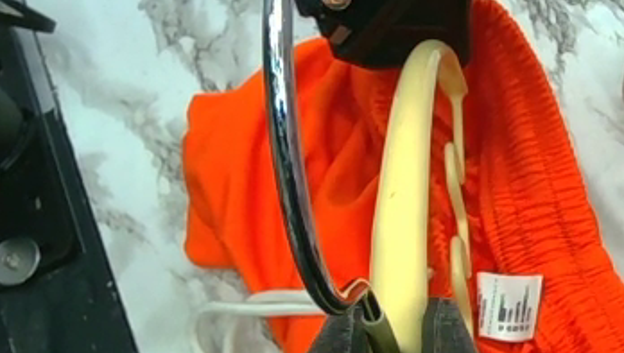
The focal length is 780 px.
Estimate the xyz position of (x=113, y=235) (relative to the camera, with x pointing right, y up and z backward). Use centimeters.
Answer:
(-11.0, -3.4, -46.5)

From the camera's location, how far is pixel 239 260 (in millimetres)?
385

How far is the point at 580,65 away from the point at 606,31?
30 mm

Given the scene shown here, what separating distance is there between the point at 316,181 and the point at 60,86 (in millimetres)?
219

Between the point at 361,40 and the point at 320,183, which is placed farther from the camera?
the point at 320,183

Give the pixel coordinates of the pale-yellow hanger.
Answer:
(407, 158)

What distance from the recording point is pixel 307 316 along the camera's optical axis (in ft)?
1.170

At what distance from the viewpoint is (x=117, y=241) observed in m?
0.463

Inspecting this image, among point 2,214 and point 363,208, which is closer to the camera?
point 363,208

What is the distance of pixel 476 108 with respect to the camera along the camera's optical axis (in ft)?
1.236

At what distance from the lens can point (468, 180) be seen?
363 mm

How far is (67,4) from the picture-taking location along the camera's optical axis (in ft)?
1.857

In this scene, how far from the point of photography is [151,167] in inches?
18.99

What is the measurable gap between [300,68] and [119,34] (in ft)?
0.532

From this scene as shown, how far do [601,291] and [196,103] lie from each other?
261mm

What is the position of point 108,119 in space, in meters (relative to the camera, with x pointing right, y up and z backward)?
(-0.123, 0.035, -0.508)

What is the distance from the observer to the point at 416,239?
160 millimetres
